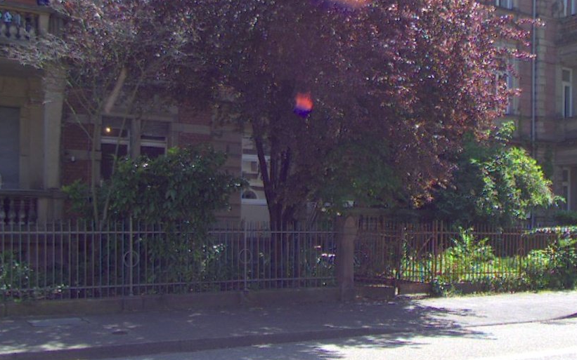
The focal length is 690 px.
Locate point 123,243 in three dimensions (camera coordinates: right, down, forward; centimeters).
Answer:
(-272, 100, 1125)

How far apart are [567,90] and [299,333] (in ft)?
67.0

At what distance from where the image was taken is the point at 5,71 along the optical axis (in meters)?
14.9

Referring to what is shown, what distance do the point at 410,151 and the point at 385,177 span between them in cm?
172

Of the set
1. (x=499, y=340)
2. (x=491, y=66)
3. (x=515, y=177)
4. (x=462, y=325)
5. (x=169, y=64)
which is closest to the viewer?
(x=499, y=340)

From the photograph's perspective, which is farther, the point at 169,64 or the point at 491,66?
the point at 491,66

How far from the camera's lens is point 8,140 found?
1580 centimetres

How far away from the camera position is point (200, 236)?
11.7 meters

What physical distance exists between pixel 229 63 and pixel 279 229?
4538mm

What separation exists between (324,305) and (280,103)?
3.56 m

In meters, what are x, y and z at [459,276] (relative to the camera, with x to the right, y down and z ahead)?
(3.68, 2.02, 14.99)

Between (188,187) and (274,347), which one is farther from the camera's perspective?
(188,187)

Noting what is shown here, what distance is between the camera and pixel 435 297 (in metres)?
13.6

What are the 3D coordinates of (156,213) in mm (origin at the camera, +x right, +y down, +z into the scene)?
(-2147, 531, 11152)

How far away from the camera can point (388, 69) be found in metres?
12.3

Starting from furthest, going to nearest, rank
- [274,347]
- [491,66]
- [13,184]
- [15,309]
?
[13,184] → [491,66] → [15,309] → [274,347]

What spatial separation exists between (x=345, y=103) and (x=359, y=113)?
6.12ft

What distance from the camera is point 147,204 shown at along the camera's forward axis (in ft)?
35.8

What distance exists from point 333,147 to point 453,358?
16.6ft

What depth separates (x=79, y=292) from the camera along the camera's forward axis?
10727mm

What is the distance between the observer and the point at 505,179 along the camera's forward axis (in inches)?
718

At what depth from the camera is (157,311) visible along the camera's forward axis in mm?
10881

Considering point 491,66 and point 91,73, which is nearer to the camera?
point 91,73
